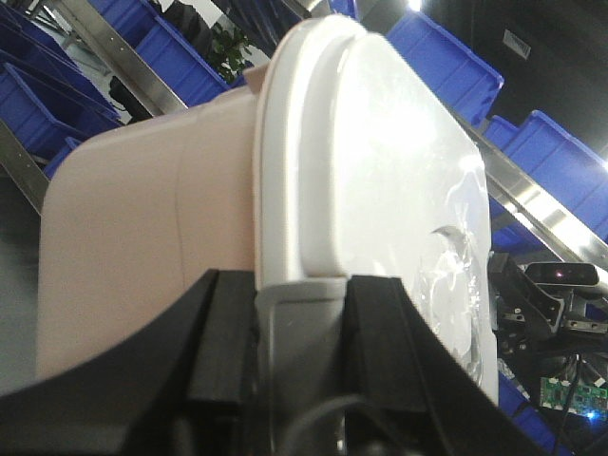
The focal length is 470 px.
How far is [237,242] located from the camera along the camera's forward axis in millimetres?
142

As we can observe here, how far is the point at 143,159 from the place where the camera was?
17.2 cm

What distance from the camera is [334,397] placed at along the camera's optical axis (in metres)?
0.106

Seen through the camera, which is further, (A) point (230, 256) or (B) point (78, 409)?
(A) point (230, 256)

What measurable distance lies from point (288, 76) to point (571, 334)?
1.224 feet

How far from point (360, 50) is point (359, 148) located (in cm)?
3.0

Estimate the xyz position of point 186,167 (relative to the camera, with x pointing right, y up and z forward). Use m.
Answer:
(-0.035, 0.013, 0.157)

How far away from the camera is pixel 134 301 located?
177 mm

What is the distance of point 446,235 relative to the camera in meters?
0.213

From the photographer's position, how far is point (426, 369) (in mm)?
81

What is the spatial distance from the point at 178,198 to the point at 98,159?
56 mm

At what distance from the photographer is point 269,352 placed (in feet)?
0.345

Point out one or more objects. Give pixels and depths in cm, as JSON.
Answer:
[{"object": "white bin", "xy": [370, 171], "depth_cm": 14.8}]

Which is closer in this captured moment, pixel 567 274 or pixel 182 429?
pixel 182 429

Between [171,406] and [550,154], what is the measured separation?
1165 mm

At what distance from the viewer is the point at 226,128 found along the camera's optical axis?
0.488 ft

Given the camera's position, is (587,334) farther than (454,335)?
Yes

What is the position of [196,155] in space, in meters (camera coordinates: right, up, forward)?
(-0.032, 0.017, 0.155)
